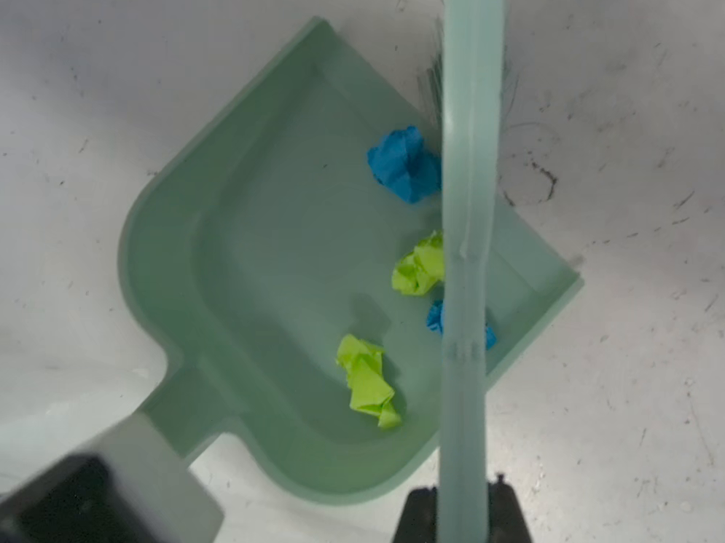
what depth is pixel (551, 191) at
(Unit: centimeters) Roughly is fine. 18 cm
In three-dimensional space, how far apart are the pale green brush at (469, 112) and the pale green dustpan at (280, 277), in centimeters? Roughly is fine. 16 cm
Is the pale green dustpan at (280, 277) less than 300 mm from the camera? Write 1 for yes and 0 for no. 1
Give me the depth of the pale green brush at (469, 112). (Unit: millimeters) 80 mm
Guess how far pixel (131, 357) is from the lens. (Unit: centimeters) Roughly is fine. 26 cm
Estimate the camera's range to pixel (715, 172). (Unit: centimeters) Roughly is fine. 16 cm
